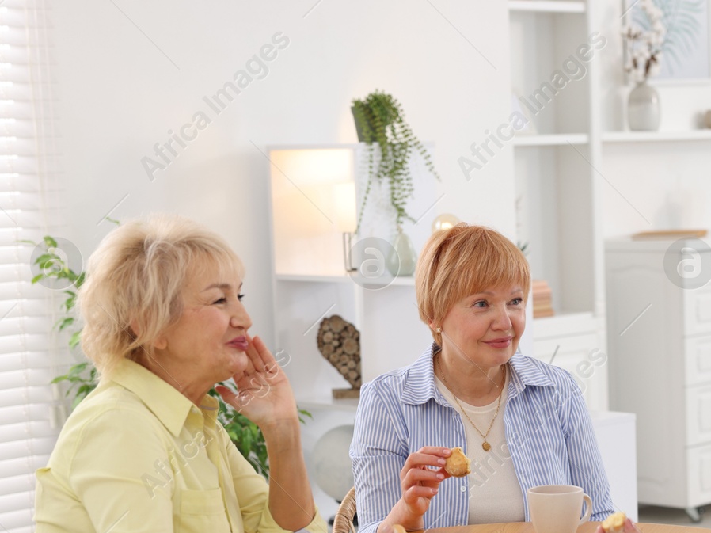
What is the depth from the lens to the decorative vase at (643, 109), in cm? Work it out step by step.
Opposite edges: (643, 81), (643, 131)
Real size across the view: about 22.6 cm
Size in the image = 131 - 81 = 50 px
Focal length: about 1260 px
Distance = focal length * real size / size in the image = 1260 * 22.6 / 50 = 569.5 cm
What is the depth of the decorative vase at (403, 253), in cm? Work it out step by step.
Opposite edges: (401, 230), (402, 276)
Real size across the view: about 14.2 cm
Size in the image = sqrt((402 - 401)^2 + (276 - 230)^2) = 46 px
Distance = focal length * real size / size in the image = 1260 * 14.2 / 46 = 389.0 cm
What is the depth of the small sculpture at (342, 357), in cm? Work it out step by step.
Opposite edges: (336, 314), (339, 399)
Real size across the view: about 26.7 cm
Size in the image = sqrt((339 - 336)^2 + (399 - 314)^2) = 85 px
Distance = focal length * real size / size in the image = 1260 * 26.7 / 85 = 395.8 cm
